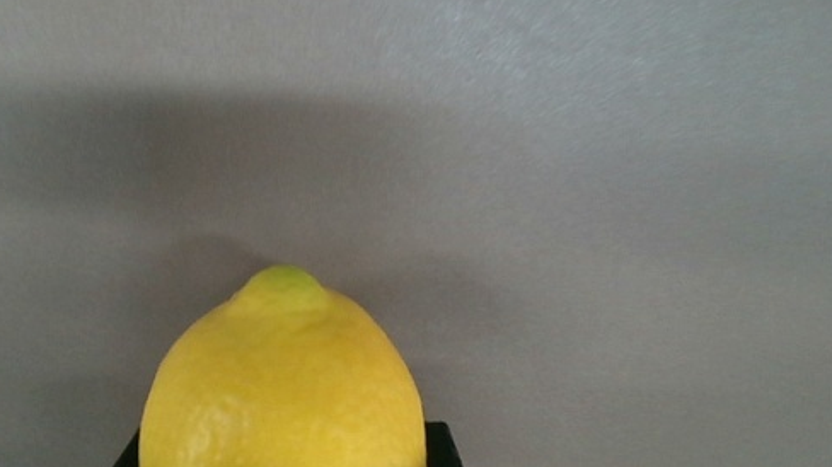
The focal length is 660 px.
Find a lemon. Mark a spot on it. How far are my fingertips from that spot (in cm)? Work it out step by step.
Where the fingertips would meet: pixel (293, 452), depth ≈ 16.4 cm
Lemon: pixel (285, 455), depth ≈ 12.0 cm
Ahead = object depth - fingertip depth = 12.0 - 16.4 = -4.4 cm
Right of the fingertips ≈ 0.1 cm
Down from the fingertips ≈ -1.5 cm
Total distance = √(ahead² + right² + down²) = √((-4.4)² + 0.1² + (-1.5)²) = 4.6 cm
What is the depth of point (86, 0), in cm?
17.3
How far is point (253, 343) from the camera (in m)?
0.132
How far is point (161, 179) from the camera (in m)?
0.181
